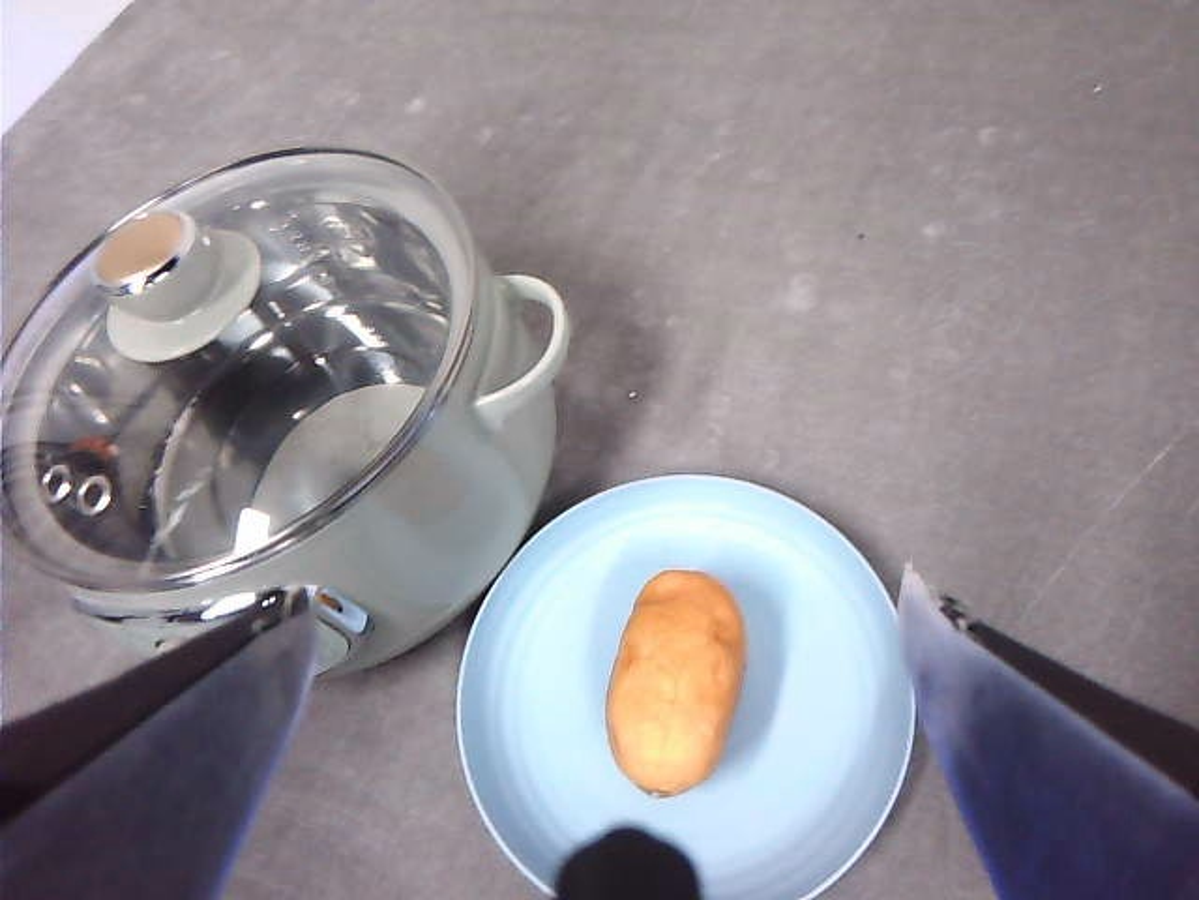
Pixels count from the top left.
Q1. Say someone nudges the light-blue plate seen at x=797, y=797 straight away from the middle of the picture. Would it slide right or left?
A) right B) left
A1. A)

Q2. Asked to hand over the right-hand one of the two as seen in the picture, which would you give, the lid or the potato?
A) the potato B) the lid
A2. A)

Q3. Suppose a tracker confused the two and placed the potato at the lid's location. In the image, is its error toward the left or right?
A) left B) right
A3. A)

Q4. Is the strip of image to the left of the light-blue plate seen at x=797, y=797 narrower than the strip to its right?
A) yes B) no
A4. B)

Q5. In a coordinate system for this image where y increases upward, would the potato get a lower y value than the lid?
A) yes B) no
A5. A)

